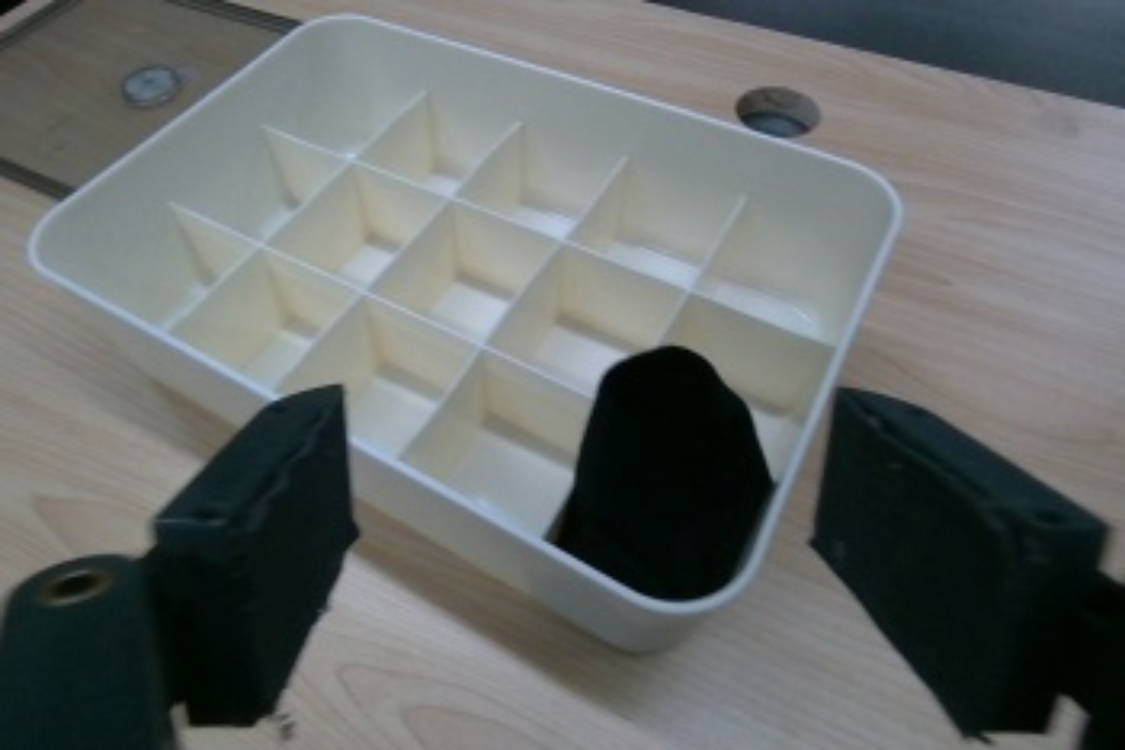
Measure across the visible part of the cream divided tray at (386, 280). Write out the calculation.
Actual span ≈ 30.5 cm
Edge pixels: (204, 103), (806, 445)
Apparent span = √((806 − 204)² + (445 − 103)²) = 692 px
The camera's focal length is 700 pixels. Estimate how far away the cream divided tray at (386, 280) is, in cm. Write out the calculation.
Distance = focal length × actual span ÷ apparent span = 700 × 30.5 ÷ 692 = 30.9 cm
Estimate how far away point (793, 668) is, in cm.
23.9
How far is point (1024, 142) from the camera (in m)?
0.392
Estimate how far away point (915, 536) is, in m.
0.076
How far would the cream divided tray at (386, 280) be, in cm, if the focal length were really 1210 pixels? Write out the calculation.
Distance = focal length × actual span ÷ apparent span = 1210 × 30.5 ÷ 692 = 53.3 cm
